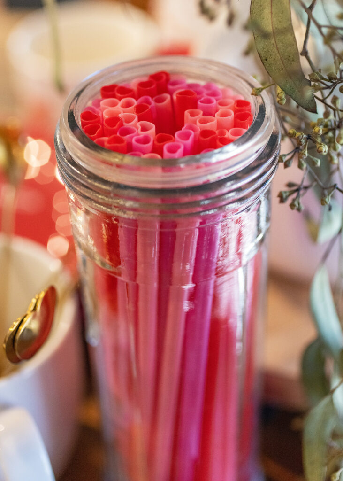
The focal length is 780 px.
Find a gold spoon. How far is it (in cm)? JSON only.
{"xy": [31, 327], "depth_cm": 30.7}
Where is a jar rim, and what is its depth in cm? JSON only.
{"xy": [164, 166], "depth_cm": 26.2}
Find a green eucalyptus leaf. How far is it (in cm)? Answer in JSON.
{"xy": [325, 313], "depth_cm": 33.5}
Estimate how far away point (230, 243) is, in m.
0.289
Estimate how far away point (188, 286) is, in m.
0.290
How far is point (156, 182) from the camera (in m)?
0.264
